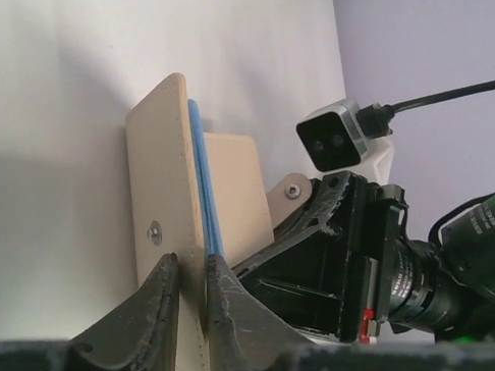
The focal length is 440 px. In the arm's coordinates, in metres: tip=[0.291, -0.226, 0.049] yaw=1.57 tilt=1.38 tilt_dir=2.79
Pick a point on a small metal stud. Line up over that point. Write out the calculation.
Small metal stud: pixel (154, 232)
Going straight down, the gripper lands at: (88, 274)
Error right in the picture ≈ 0.006 m
Error up in the picture ≈ 0.015 m
Picture right, in the arm's axes = (cos(yaw), sin(yaw)) = (cos(1.57), sin(1.57)) = (0.001, 1.000)
Picture up, in the arm's axes = (-sin(yaw), cos(yaw)) = (-1.000, 0.001)
Move = error right · picture right + error up · picture up = 0.006 · (0.001, 1.000) + 0.015 · (-1.000, 0.001) = (-0.015, 0.006) m
New position = tip + move = (0.291, -0.226) + (-0.015, 0.006) = (0.276, -0.220) m
Distance to move = √((-0.015)² + 0.006²) = 0.016 m
Lined up before moving (within 0.02 m)? 0.016 < 0.02, so yes
